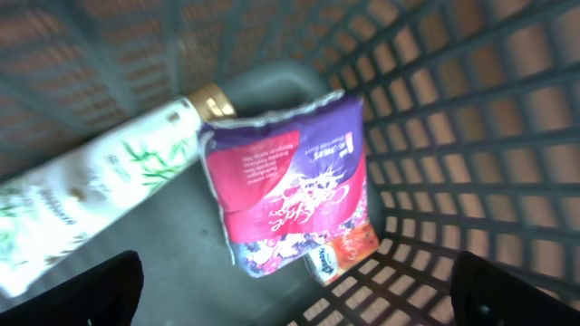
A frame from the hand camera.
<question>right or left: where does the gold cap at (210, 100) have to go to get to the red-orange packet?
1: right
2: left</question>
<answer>1</answer>
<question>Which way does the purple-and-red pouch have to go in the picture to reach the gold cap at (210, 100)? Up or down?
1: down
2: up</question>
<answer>2</answer>
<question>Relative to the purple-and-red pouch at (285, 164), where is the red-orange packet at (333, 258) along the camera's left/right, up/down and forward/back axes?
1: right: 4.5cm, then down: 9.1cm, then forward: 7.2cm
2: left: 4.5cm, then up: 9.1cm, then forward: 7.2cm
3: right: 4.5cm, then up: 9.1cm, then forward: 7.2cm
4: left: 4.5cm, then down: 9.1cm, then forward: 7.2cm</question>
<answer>1</answer>
